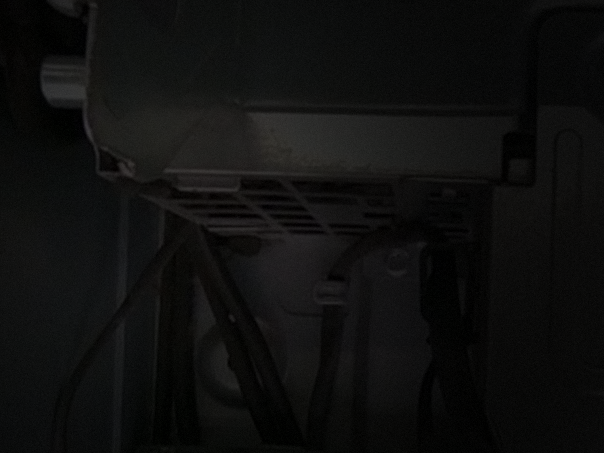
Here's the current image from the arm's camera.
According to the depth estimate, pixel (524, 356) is 12.8 cm from the camera.
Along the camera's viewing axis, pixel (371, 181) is 14.2 cm out.
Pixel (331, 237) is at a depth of 23.2 cm.
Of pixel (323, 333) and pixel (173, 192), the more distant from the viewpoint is pixel (323, 333).
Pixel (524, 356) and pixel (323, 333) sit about 10.7 cm from each other.
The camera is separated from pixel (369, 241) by 21.1 cm.
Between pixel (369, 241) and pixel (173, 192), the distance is 6.1 cm.
